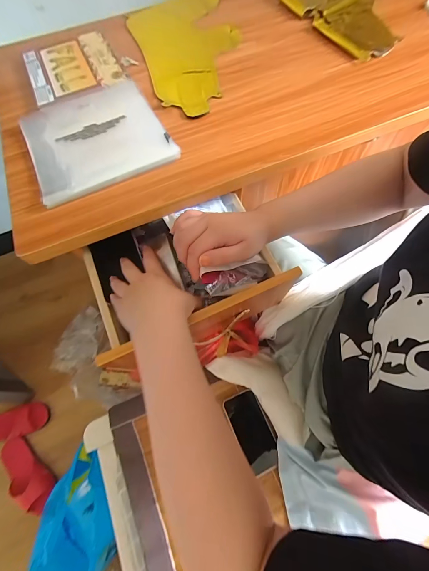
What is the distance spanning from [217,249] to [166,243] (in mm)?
115

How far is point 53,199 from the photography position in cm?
35.8

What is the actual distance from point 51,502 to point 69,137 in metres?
0.867

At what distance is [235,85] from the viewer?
460 millimetres

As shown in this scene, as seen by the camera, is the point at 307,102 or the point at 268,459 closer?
the point at 307,102

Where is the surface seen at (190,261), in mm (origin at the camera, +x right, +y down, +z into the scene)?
(-30, -31, 333)

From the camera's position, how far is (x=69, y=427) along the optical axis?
919 millimetres

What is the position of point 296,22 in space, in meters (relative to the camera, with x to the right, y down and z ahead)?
(0.168, -0.538, 0.534)

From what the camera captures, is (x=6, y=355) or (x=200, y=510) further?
(x=6, y=355)

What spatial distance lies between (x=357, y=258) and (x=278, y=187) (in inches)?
8.47

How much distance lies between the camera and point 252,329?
1.858 feet

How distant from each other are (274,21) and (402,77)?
0.284 metres

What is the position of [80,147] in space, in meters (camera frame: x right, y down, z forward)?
(-0.208, -0.215, 0.407)

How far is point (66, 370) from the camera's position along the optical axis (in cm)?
90.5

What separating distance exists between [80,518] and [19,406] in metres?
0.414

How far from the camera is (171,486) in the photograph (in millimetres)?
221

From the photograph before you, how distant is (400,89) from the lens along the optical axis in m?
0.431

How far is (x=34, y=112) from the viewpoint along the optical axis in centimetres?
43.5

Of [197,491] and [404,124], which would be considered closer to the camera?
[197,491]

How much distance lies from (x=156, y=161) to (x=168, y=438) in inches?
14.09

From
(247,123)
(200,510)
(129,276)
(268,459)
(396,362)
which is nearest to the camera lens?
(200,510)

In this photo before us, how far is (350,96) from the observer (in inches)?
17.00

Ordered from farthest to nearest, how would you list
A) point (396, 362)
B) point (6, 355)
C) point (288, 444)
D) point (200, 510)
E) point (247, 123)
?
point (6, 355) → point (288, 444) → point (247, 123) → point (396, 362) → point (200, 510)
